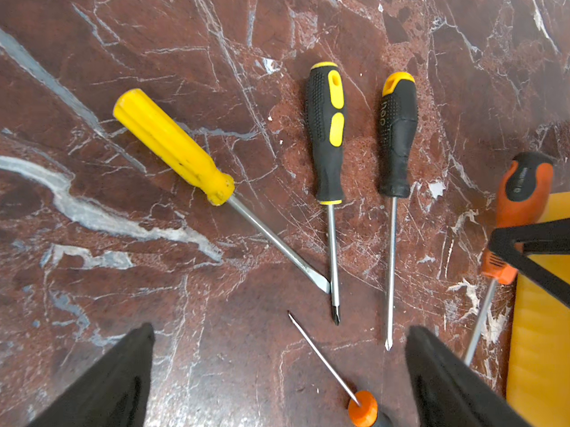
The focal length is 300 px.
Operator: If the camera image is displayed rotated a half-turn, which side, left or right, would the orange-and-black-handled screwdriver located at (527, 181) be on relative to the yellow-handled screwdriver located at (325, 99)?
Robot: left
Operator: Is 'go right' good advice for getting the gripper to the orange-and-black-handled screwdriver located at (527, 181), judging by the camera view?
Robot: yes
